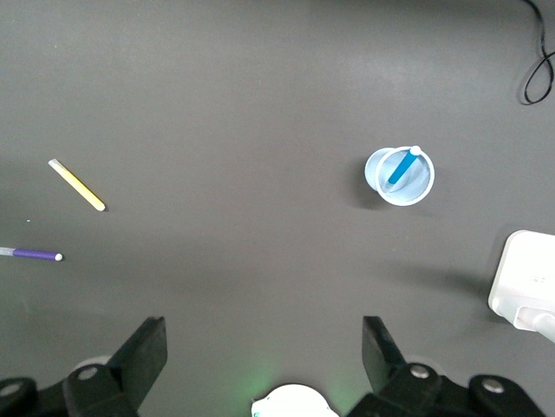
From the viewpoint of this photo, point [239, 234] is 64.1 cm away.
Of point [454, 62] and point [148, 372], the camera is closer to point [148, 372].
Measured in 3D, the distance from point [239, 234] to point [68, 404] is 54.7 cm.
